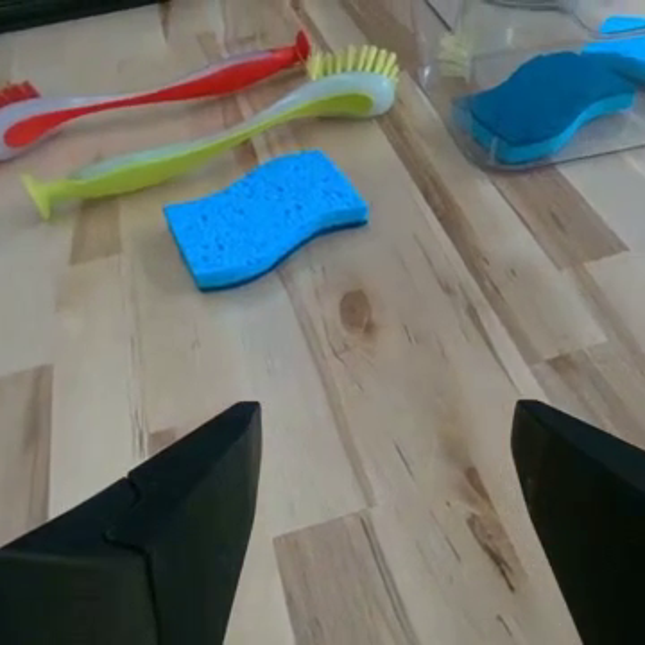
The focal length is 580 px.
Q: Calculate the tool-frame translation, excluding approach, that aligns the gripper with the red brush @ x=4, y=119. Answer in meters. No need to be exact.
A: Move the gripper 0.24 m to the left and 0.05 m up.
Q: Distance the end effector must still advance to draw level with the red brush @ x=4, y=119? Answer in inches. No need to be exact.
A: About 12 in along the axis.
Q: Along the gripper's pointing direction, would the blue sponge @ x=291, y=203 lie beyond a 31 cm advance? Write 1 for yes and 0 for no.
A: 0
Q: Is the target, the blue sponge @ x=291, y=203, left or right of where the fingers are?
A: Looks like left.
